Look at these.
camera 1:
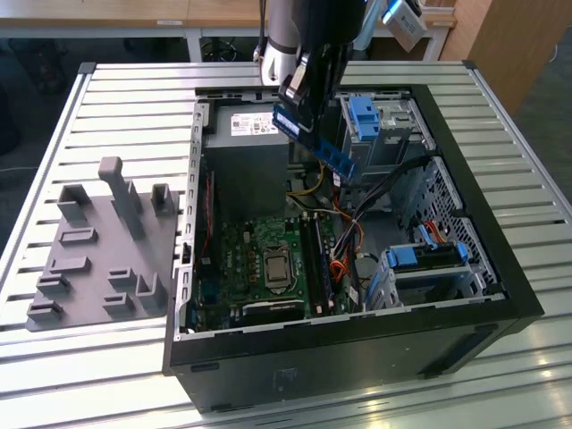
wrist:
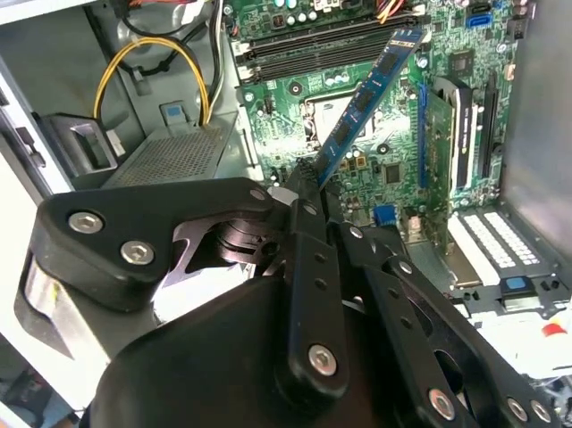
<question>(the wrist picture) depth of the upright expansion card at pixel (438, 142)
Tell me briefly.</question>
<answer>29.9 cm from the camera.</answer>
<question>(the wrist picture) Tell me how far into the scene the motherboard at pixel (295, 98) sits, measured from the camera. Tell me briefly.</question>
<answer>It's 32.6 cm away.</answer>
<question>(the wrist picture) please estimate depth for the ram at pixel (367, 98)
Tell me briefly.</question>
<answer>It's roughly 15.4 cm from the lens.</answer>
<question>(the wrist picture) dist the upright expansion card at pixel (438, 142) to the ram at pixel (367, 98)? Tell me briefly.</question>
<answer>They're about 17.4 cm apart.</answer>
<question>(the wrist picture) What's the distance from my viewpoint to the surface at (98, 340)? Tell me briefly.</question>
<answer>That's 6.4 cm.</answer>
